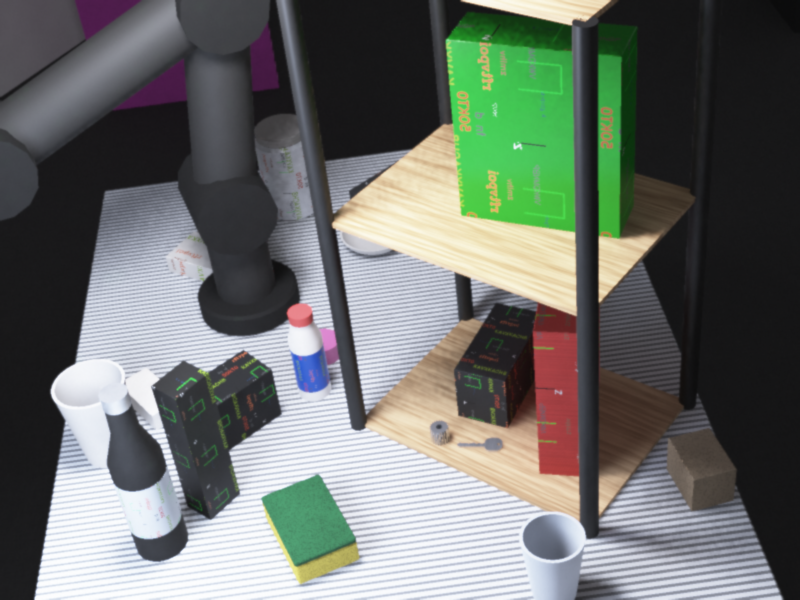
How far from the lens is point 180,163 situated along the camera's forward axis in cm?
372.8

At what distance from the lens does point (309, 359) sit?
5.009ft

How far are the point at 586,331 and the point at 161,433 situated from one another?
62.4cm

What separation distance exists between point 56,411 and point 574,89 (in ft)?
7.09

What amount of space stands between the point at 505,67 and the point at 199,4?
1.337 ft

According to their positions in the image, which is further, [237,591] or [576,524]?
[237,591]

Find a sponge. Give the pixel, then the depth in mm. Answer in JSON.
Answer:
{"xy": [310, 528], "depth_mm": 1358}

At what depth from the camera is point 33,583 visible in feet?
8.23

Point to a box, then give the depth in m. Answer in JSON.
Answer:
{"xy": [535, 121], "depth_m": 1.209}

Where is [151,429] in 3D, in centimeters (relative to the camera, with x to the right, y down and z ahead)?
(-31.2, 16.3, 156.0)

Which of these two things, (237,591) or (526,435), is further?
(526,435)

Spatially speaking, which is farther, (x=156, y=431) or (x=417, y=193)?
(x=156, y=431)

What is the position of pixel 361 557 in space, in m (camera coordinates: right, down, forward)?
(-0.042, 0.283, 1.365)

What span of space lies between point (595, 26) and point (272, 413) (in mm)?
738

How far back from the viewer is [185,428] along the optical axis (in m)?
1.34

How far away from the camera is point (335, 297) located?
139.0cm

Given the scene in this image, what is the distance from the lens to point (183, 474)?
4.614ft

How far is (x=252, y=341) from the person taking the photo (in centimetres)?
167.6

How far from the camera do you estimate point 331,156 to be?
3.67 metres
